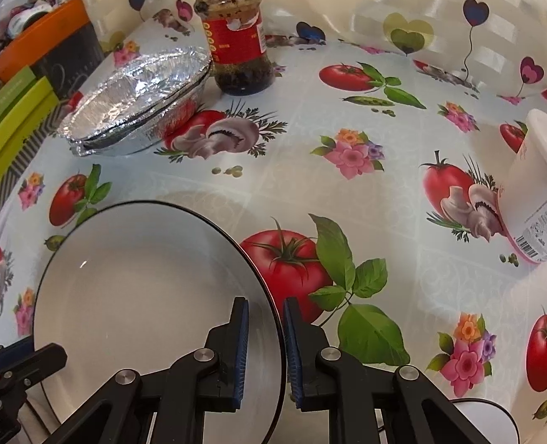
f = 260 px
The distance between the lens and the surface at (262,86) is 25.5 cm.
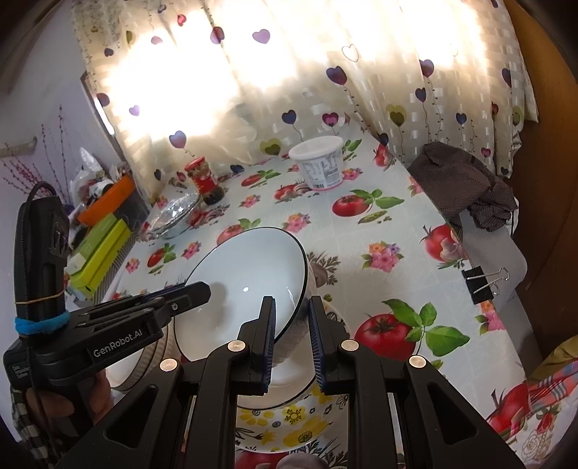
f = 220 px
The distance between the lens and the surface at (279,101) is 54.9 cm.
